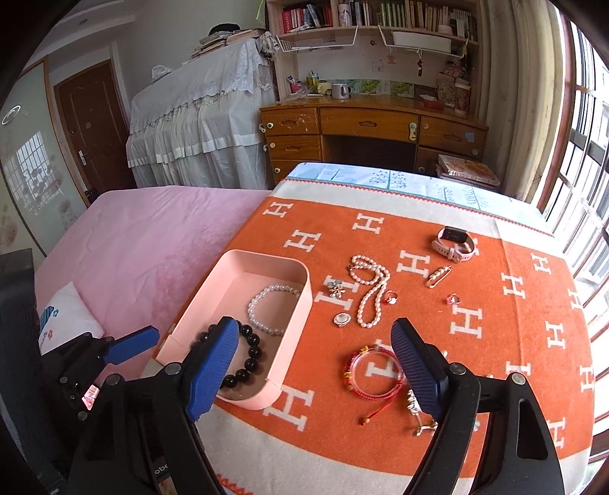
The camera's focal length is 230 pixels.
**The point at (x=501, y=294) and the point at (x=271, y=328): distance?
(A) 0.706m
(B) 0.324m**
(B)

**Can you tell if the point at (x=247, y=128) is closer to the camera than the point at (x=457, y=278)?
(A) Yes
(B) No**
(B)

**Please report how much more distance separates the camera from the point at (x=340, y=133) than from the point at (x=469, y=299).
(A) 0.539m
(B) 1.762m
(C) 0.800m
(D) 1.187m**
(C)

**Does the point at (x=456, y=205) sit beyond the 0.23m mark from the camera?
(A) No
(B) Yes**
(B)

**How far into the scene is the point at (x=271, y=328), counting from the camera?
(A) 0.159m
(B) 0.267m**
(B)

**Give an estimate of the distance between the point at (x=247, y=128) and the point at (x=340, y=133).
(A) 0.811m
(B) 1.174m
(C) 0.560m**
(C)

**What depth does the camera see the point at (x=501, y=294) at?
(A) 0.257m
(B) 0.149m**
(A)

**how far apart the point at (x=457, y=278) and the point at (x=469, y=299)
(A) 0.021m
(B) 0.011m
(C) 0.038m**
(C)

